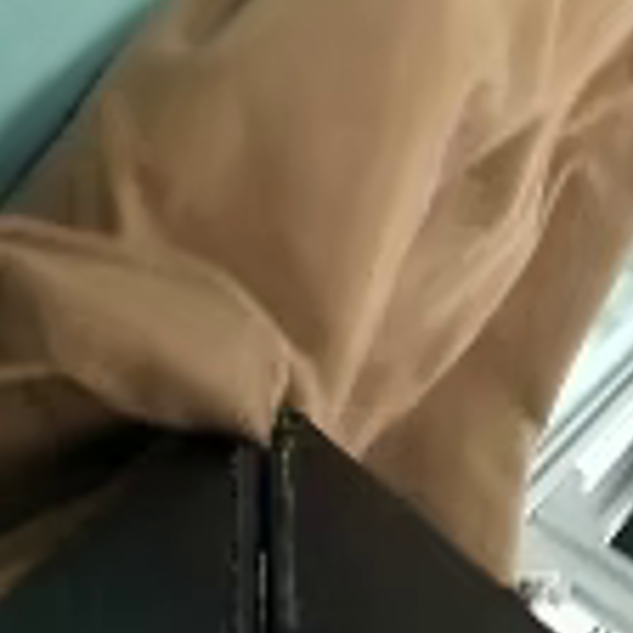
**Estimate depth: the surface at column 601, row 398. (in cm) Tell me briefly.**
Estimated at 56.9 cm.

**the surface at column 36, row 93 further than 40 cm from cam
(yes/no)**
No.

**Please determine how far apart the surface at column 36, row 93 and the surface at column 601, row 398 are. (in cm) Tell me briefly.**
roughly 40.8 cm

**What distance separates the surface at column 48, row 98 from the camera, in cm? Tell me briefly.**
Roughly 20.2 cm from the viewpoint.

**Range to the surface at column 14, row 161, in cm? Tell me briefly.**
Its depth is about 20.3 cm.

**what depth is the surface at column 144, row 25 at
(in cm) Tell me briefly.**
I'd say 20.7 cm.

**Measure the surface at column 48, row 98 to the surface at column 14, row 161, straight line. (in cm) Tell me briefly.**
About 1.1 cm apart.

